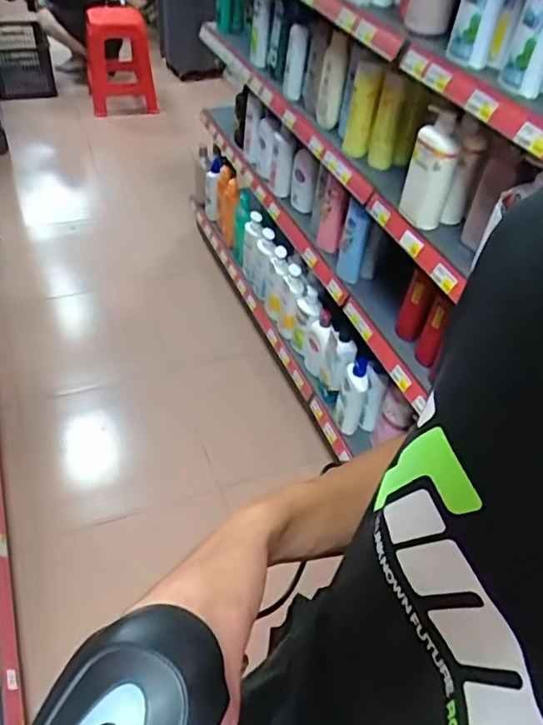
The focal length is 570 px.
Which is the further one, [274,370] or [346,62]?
[274,370]

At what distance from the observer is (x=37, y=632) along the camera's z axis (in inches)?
53.66

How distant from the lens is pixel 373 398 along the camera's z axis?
1489 millimetres

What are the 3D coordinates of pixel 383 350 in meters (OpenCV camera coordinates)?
(0.266, -0.029, 1.364)

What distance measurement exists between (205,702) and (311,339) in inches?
56.68

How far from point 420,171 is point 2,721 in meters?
1.301

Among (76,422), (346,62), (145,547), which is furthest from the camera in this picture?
(76,422)

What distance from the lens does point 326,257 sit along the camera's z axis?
5.014 ft

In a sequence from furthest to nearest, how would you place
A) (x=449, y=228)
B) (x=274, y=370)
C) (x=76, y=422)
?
1. (x=274, y=370)
2. (x=76, y=422)
3. (x=449, y=228)

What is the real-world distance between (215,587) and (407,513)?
0.107 meters

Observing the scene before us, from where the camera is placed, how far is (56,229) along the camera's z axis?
2.575 m

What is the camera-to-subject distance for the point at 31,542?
1.458 meters

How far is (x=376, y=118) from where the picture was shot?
3.992ft

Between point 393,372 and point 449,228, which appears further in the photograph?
point 393,372

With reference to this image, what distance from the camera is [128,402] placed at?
1.965m

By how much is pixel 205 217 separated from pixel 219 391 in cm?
67.0

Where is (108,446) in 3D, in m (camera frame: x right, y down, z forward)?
(-0.519, 0.267, 1.833)

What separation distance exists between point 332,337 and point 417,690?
1.303 m

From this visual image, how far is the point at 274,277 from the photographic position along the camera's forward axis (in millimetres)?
1814

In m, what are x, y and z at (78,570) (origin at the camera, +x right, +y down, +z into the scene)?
(-0.499, 0.538, 1.488)

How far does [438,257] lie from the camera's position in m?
1.156

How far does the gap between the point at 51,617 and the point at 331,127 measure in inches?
53.62

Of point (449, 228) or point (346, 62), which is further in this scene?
point (346, 62)
